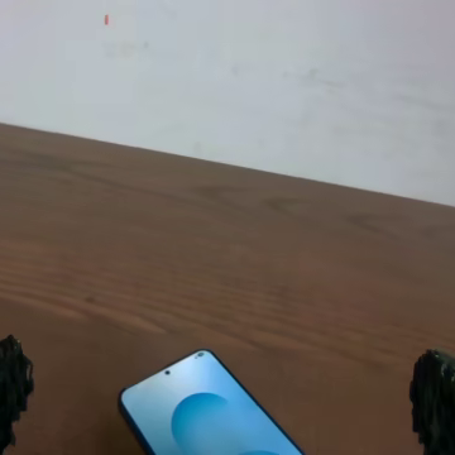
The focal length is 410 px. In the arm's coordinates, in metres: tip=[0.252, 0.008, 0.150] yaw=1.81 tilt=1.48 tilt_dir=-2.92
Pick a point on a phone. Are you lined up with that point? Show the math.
Phone: pixel (194, 415)
Where the gripper would land, going straight down: below the picture
Error right in the picture: about 0.009 m
Error up in the picture: about 0.092 m
Picture right, in the arm's axes = (cos(yaw), sin(yaw)) = (cos(1.81), sin(1.81)) = (-0.237, 0.972)
Picture up, in the arm's axes = (-sin(yaw), cos(yaw)) = (-0.972, -0.237)
Move = error right * picture right + error up * picture up = 0.009 * (-0.237, 0.972) + 0.092 * (-0.972, -0.237) = (-0.092, -0.013) m
New position = tip + move = (0.252, 0.008) + (-0.092, -0.013) = (0.160, -0.005) m
Distance to move = sqrt((-0.092)^2 + (-0.013)^2) = 0.093 m
Lined up (within 0.02 m)? 0.093 >= 0.02, so no
